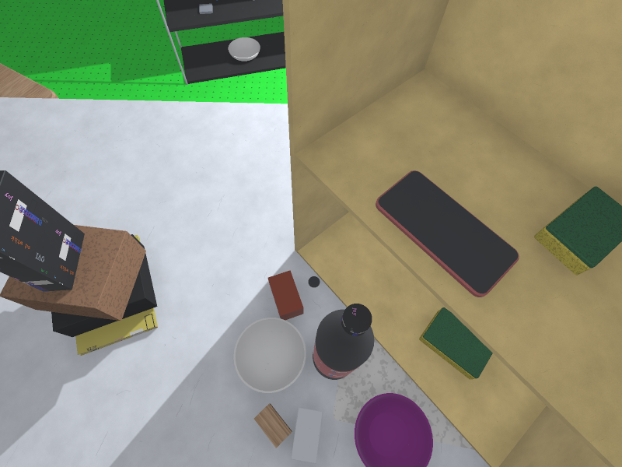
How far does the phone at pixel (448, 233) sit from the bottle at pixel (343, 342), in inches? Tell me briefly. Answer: Close to 6.7 inches.
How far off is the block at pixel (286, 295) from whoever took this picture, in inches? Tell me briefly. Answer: Its depth is about 25.0 inches.
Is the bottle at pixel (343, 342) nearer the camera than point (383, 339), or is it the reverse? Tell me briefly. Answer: The bottle at pixel (343, 342) is closer to the camera.
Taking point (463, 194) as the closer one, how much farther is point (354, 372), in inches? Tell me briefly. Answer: About 7.9 inches.
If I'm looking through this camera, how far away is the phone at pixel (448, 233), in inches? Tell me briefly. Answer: Maybe 15.2 inches.
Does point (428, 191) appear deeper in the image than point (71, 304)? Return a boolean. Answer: false
